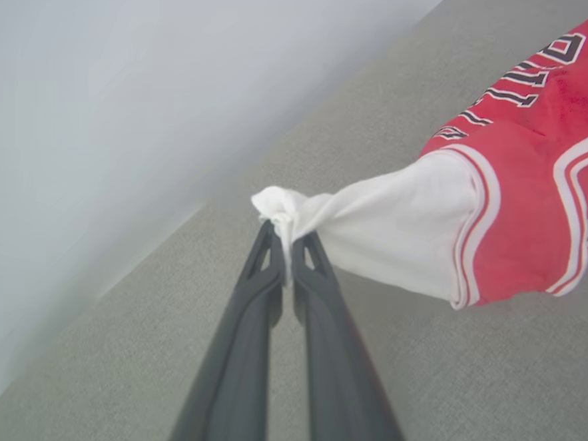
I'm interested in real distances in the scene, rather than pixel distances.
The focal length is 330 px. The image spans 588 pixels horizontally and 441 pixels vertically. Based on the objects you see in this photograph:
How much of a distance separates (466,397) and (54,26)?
544mm

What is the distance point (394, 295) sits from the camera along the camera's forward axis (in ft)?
1.00

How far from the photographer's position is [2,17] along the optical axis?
0.31 metres

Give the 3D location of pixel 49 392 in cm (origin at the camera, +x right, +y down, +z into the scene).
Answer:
(-27.1, 19.1, 36.4)

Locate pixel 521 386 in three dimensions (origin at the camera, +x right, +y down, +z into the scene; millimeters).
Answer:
(178, 130, 252)

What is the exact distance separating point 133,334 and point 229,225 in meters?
0.16

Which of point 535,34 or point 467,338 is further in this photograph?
point 535,34

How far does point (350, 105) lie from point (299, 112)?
0.21 metres

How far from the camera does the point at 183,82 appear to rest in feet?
1.55

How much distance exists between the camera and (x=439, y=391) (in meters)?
0.26

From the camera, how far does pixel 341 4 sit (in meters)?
0.57

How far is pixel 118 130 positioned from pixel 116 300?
0.23 meters

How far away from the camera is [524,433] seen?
239mm

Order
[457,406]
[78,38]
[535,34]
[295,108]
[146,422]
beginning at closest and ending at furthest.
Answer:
[457,406], [146,422], [78,38], [535,34], [295,108]

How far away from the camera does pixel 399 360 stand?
279 millimetres

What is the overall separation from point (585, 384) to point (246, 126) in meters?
0.56

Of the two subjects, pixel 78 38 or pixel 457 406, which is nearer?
pixel 457 406

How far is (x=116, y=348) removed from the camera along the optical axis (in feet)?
1.20

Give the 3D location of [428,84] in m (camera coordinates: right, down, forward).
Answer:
(0.185, -0.188, 0.433)

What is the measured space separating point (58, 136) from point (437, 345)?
0.50m

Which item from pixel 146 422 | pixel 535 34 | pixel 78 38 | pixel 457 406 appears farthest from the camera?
pixel 535 34

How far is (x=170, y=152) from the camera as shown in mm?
529

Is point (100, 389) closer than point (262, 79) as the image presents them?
Yes
